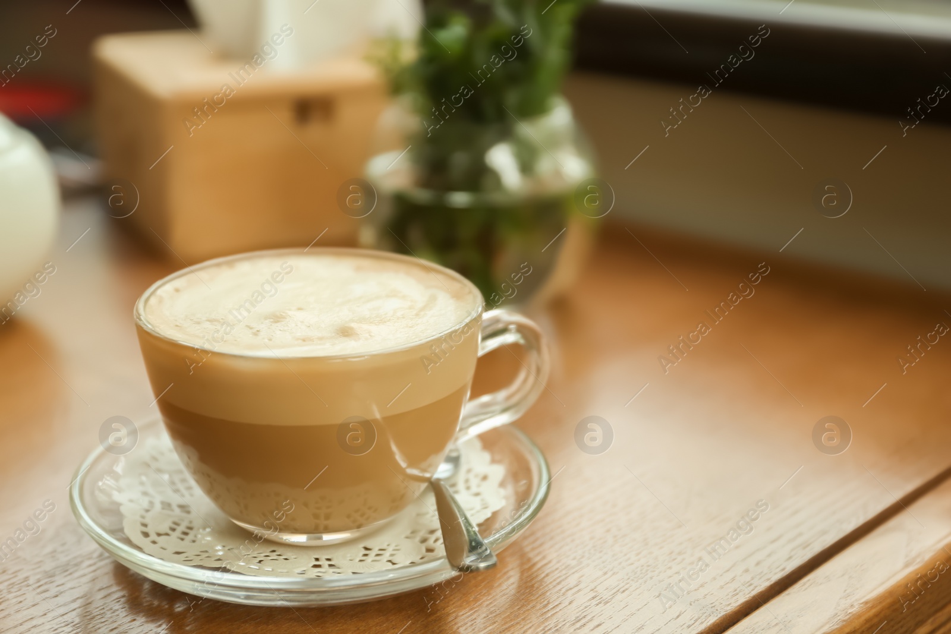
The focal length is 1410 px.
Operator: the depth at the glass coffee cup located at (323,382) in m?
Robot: About 0.381 m.
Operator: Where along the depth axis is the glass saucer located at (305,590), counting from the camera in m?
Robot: Approximately 0.370 m.
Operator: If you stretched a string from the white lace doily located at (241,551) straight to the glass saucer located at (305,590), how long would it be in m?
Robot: Looks like 0.037 m.
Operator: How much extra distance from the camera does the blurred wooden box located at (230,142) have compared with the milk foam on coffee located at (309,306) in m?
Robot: Depth difference is 0.253 m.
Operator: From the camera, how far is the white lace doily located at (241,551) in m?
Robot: It's 0.399 m away.
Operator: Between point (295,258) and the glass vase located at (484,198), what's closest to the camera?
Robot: That would be point (295,258).
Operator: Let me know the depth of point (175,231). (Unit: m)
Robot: The camera is 0.664 m from point (175,231).
